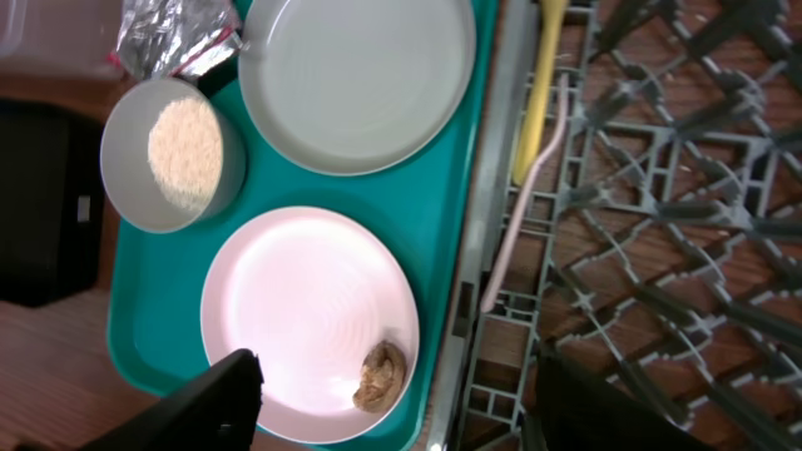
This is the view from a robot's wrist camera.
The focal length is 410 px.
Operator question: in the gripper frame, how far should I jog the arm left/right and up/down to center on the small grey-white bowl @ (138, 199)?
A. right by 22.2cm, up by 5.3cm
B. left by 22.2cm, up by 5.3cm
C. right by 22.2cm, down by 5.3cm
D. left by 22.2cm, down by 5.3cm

D. left by 22.2cm, down by 5.3cm

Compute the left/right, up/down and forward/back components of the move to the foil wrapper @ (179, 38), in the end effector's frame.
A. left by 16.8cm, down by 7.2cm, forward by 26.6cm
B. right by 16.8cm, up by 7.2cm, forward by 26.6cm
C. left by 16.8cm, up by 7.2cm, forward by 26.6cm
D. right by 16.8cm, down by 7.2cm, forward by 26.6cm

C. left by 16.8cm, up by 7.2cm, forward by 26.6cm

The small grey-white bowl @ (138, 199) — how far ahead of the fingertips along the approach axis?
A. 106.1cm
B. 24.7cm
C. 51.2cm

B. 24.7cm

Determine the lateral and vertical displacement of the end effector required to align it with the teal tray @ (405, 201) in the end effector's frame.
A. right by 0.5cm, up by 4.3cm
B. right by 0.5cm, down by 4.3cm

B. right by 0.5cm, down by 4.3cm

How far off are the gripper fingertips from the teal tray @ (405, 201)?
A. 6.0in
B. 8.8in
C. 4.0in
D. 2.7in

B. 8.8in

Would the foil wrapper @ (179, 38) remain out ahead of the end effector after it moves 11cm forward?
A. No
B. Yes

B. Yes

